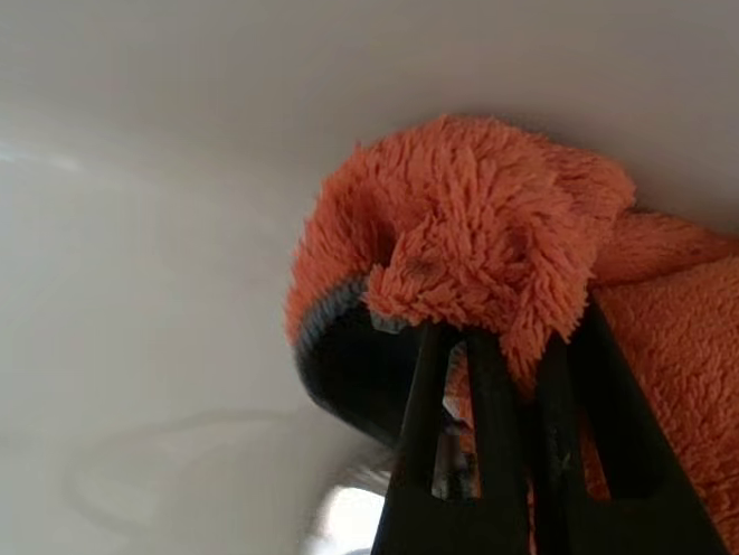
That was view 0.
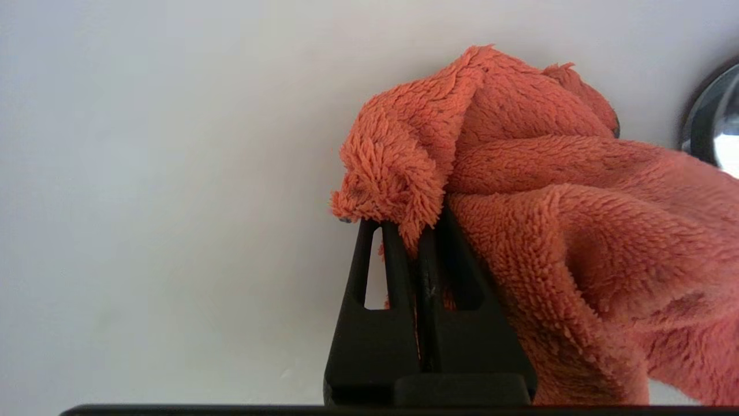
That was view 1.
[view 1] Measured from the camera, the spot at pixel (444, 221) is 4.4 inches away.
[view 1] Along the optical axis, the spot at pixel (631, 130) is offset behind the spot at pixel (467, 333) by 2.6 inches.
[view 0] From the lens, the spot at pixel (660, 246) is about 5.5 inches away.
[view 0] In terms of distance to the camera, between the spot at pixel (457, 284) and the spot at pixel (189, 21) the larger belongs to the spot at pixel (189, 21).
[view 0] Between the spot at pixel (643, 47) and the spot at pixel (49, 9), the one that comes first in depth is the spot at pixel (643, 47).
